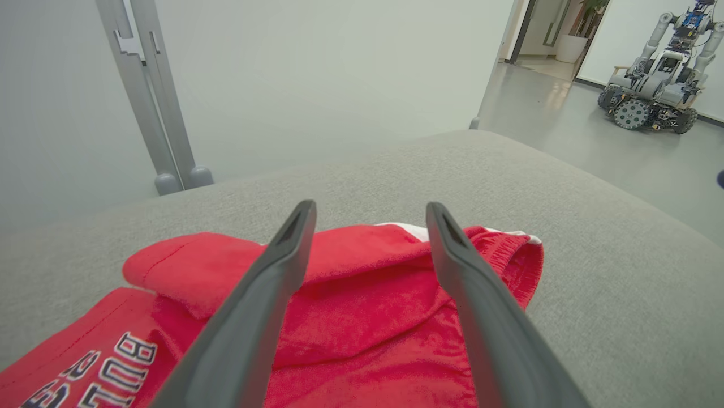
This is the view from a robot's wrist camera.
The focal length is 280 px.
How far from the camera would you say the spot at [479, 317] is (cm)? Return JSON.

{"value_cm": 6.6}

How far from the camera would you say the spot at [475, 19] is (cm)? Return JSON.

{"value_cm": 80.0}

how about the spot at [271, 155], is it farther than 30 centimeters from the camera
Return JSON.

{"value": true}

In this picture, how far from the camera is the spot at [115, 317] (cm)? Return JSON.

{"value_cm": 16.3}

